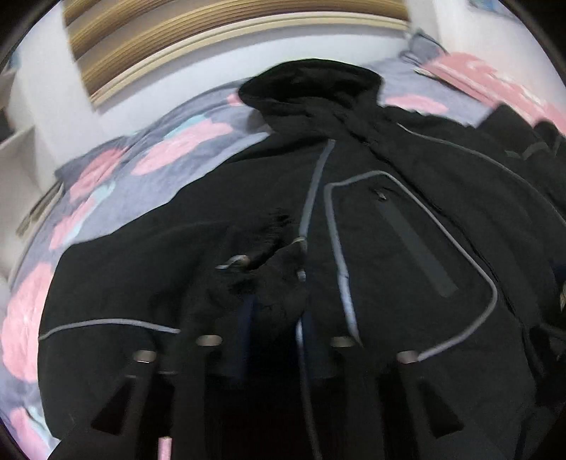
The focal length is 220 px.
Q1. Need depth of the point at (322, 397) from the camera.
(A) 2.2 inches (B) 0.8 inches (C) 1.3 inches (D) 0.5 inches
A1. (A) 2.2 inches

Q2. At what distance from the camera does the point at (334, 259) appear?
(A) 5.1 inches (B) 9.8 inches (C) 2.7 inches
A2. (A) 5.1 inches

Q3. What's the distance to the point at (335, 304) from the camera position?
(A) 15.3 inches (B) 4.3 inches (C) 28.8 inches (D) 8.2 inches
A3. (B) 4.3 inches

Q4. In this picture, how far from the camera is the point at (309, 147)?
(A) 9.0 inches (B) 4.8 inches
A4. (A) 9.0 inches

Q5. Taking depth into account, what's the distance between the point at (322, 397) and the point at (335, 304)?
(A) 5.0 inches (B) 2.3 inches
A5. (B) 2.3 inches

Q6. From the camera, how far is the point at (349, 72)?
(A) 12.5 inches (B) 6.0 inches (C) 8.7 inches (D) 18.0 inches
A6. (A) 12.5 inches

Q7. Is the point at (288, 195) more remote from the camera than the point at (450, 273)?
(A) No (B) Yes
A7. (B) Yes

